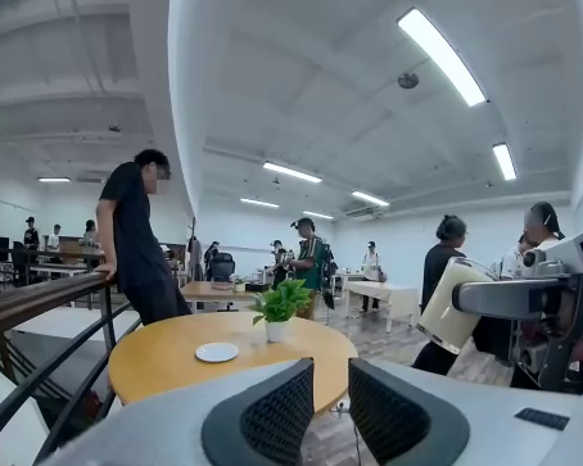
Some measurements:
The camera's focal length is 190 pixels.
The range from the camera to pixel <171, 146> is 185.6 cm.
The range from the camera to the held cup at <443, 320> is 12.3 cm.
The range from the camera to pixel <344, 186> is 530.9 cm.
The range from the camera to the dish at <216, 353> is 61.5 cm.
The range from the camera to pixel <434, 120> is 262.9 cm.
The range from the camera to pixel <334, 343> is 76.3 cm.
